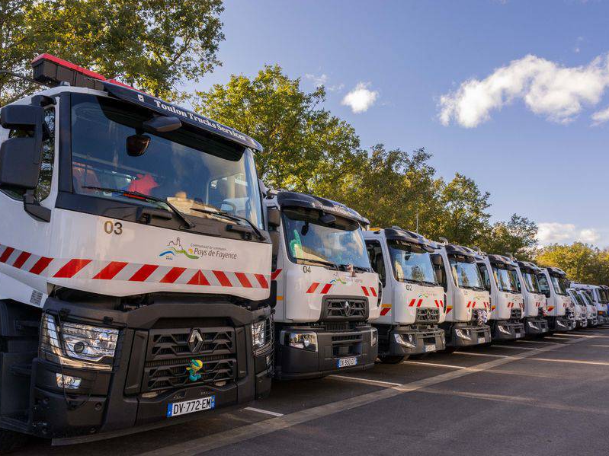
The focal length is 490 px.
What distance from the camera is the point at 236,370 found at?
4.35 metres

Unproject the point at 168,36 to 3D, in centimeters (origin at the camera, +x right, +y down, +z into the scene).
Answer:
(-416, -584, 1506)

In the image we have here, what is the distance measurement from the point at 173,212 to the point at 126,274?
25.1 inches

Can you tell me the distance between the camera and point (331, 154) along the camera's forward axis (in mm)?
24004

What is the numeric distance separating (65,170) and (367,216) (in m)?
20.0

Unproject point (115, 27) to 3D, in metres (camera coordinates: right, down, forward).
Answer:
(-5.15, -5.46, 13.45)

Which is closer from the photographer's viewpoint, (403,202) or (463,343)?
(463,343)

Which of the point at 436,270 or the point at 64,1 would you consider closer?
the point at 436,270

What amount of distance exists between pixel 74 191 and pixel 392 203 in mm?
21832

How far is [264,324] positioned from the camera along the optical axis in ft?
15.6

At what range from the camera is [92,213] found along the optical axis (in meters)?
3.60

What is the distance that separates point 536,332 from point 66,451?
15.1 m

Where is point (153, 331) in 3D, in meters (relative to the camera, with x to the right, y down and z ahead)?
(-1.15, 0.79, 3.78)

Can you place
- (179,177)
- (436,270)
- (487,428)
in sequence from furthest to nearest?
(436,270) → (487,428) → (179,177)

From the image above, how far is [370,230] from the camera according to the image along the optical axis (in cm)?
981

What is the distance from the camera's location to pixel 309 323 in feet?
21.8

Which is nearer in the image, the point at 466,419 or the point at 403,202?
the point at 466,419

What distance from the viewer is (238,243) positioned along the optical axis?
4544 mm

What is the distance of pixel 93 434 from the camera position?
353cm

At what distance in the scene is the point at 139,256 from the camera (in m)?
3.79

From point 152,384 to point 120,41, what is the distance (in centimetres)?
1227

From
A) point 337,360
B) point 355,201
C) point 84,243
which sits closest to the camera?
point 84,243

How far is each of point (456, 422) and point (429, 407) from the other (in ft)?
2.68
